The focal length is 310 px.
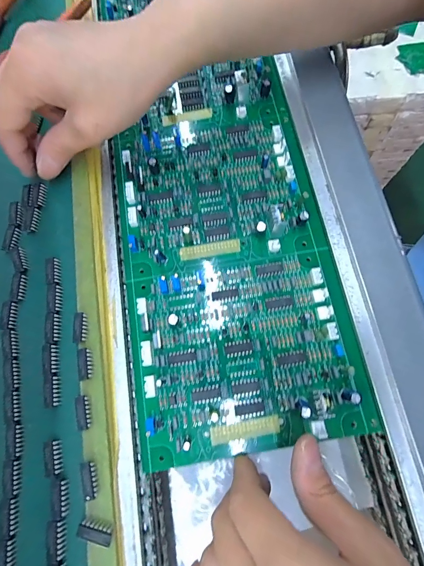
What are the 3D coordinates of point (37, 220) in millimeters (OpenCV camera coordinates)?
(-128, -46, 230)

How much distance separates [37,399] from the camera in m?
0.194

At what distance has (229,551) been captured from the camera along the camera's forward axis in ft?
0.464

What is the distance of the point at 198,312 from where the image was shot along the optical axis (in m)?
0.218

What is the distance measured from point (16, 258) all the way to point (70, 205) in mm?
53

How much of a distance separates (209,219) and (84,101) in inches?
4.21

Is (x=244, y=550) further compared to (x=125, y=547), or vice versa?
(x=125, y=547)

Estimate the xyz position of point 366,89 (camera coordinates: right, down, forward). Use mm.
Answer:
(281, -351, 571)

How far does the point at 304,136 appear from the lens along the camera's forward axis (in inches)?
9.90

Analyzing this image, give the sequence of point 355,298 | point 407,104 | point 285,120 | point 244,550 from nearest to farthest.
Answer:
1. point 244,550
2. point 355,298
3. point 285,120
4. point 407,104

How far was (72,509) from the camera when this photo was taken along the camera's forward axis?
0.559 feet

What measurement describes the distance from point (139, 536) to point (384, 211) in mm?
260

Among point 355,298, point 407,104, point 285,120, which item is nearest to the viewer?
point 355,298

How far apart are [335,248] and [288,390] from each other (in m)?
0.103

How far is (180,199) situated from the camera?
24.3 centimetres

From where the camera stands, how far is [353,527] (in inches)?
5.37

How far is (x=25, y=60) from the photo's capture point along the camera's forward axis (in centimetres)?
16.8

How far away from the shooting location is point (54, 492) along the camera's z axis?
0.173m

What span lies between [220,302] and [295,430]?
94 mm

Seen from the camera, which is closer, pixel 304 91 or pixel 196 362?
pixel 196 362

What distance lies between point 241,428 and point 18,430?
0.443 feet

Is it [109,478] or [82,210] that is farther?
[82,210]

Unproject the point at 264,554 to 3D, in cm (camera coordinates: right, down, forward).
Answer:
(2.1, 11.0, 12.7)
